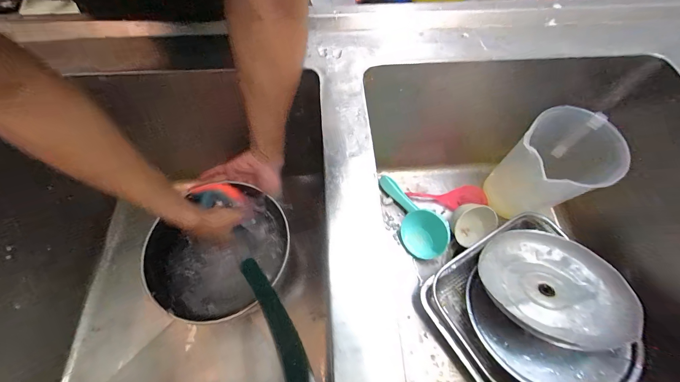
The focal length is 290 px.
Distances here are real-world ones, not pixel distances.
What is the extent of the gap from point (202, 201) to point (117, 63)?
0.248 meters

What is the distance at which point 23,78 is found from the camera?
0.902 feet

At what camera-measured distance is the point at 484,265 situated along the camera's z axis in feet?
1.789

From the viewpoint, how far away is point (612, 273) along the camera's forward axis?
0.481 metres

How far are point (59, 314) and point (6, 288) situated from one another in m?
0.094

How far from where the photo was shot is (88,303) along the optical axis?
52.3cm

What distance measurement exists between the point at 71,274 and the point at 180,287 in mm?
207

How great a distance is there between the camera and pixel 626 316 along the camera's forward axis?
0.444m

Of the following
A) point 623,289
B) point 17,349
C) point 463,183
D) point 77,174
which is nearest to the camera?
point 77,174

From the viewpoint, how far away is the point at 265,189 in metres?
0.505

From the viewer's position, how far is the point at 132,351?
0.519 meters

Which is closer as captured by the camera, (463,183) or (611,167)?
(611,167)

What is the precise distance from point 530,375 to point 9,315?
30.00 inches

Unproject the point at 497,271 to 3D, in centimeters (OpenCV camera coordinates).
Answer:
(29.4, 15.1, 53.4)

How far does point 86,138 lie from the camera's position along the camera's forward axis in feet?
1.023

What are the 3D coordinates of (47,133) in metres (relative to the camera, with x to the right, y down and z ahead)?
(-0.295, -0.058, 0.289)

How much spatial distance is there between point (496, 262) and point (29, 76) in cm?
70.4

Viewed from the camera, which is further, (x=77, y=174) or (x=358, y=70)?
(x=358, y=70)

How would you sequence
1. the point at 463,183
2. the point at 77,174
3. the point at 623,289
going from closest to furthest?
the point at 77,174 → the point at 623,289 → the point at 463,183

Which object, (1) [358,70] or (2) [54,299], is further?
(2) [54,299]

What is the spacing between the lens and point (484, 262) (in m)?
0.551

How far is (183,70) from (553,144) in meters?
0.711

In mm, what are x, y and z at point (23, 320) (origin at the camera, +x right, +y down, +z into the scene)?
(-462, 189, 418)
